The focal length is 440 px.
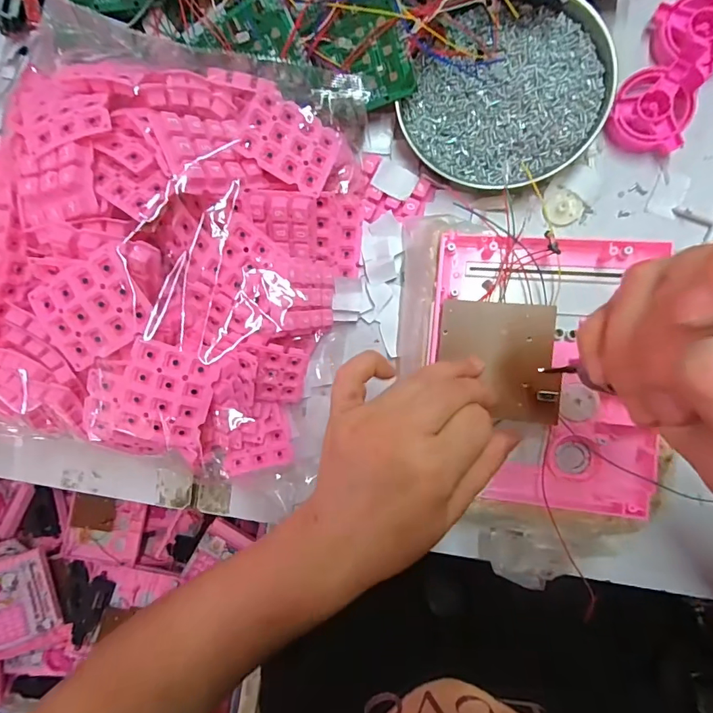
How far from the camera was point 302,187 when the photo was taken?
0.915 ft

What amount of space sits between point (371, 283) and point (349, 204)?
0.188 feet

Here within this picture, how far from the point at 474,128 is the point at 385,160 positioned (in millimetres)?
65

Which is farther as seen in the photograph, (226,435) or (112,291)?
(226,435)

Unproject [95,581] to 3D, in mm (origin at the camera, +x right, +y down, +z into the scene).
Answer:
(-435, 373, 714)

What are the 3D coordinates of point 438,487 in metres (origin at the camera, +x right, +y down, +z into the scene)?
(0.039, 0.062, 0.212)

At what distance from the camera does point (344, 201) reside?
31.8 centimetres

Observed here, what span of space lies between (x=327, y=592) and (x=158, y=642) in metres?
0.103

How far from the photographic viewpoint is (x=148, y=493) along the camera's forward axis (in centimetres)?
33.0

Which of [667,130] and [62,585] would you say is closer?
[667,130]

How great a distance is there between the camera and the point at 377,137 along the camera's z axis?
33.0 centimetres

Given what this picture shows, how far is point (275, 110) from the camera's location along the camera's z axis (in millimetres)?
276

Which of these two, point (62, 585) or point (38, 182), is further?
point (62, 585)

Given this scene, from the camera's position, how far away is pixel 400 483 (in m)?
0.214

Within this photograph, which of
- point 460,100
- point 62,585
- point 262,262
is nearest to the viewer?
point 262,262

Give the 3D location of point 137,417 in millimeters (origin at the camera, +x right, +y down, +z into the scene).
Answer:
(-129, 36, 256)

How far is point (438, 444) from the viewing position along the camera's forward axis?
0.216 metres

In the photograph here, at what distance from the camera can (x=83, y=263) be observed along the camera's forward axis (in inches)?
9.43

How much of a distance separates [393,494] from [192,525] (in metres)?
0.657

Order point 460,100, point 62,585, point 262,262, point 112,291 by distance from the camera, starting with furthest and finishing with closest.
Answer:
point 62,585
point 460,100
point 262,262
point 112,291

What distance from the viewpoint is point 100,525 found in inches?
28.98

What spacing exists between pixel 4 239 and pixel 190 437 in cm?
15.9

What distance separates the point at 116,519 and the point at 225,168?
0.700 meters
